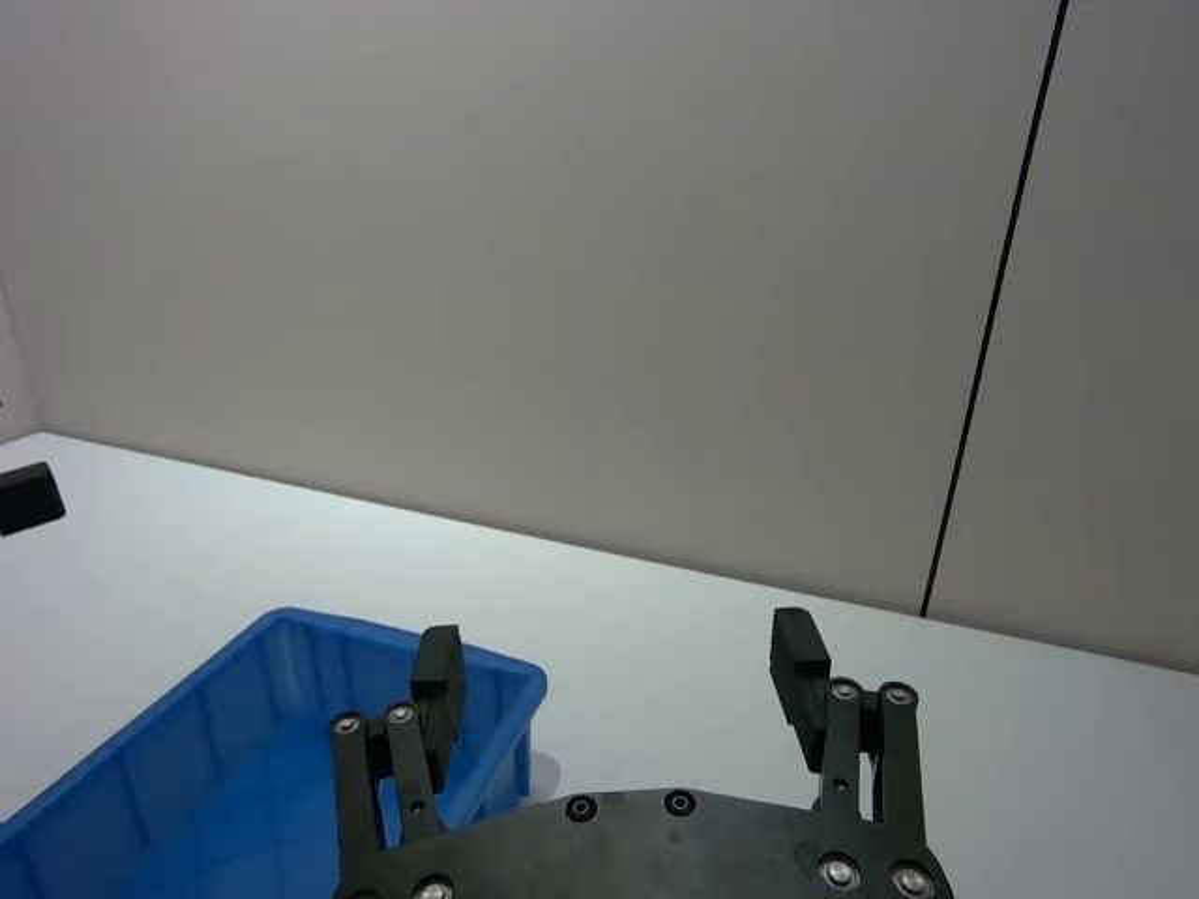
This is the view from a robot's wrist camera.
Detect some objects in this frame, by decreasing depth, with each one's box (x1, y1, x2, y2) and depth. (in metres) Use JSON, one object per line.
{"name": "blue plastic bin", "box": [0, 611, 547, 899], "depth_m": 0.398}
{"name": "black plastic part", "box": [770, 609, 832, 774], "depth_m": 0.137}
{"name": "black plastic part", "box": [410, 626, 466, 794], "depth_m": 0.135}

